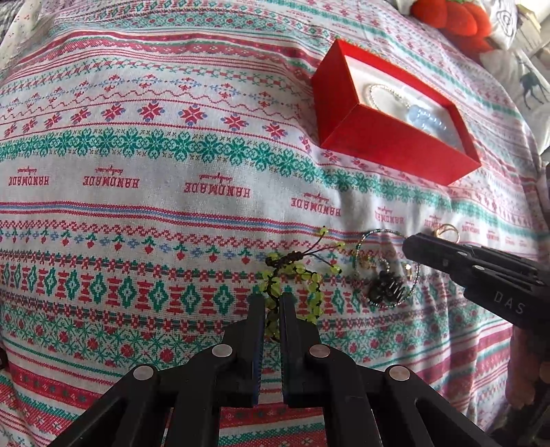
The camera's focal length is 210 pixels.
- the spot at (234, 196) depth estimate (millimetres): 153
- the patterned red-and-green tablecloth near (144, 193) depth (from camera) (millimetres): 140
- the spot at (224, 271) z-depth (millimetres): 142
